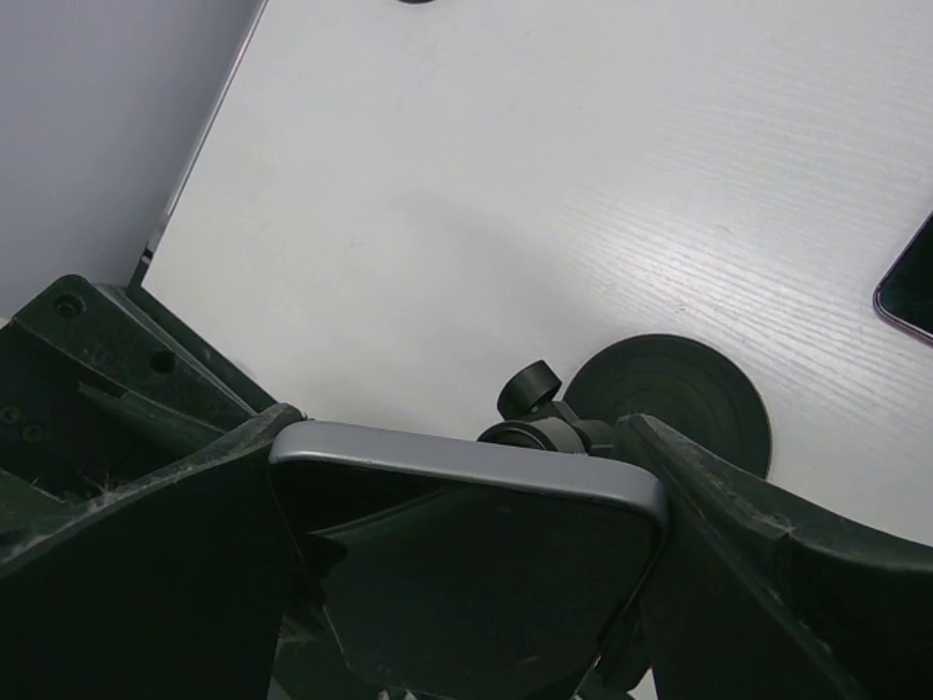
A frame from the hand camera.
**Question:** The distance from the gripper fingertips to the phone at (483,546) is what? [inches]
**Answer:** approx 1.6 in

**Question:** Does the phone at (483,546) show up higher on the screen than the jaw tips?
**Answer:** no

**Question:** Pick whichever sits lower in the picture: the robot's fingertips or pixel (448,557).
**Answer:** pixel (448,557)

